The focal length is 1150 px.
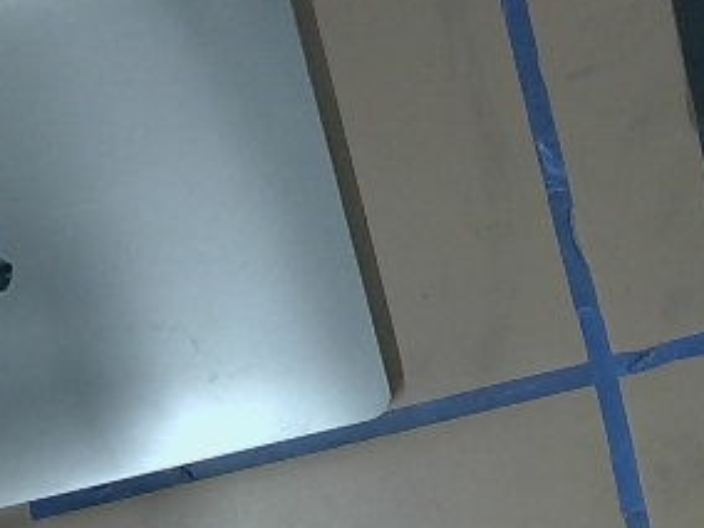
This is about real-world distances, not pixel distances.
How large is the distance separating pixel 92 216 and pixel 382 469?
6.07 inches

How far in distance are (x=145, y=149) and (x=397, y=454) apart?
0.519 ft

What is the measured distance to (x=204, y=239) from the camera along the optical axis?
18.69 inches

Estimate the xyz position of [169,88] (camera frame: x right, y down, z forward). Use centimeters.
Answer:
(-7.0, -6.8, 47.5)

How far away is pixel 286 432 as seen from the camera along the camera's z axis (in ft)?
1.55

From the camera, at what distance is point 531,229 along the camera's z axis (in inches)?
18.27

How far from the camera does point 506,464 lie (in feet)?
1.54

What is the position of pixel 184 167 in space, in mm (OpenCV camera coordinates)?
(-65, -38, 475)

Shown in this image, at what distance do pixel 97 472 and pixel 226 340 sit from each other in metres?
0.08

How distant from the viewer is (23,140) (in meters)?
0.48

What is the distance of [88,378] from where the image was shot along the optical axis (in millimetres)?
483

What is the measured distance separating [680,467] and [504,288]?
0.10 metres

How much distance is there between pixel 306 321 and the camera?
47.0 centimetres

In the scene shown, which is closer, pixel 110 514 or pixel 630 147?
pixel 630 147

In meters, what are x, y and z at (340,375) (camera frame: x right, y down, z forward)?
(-0.004, 0.045, 0.469)

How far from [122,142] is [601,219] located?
19.3 cm

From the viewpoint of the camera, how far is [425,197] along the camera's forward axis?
0.47 meters

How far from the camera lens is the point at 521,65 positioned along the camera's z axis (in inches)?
18.20

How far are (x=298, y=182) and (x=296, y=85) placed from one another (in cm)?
3.8
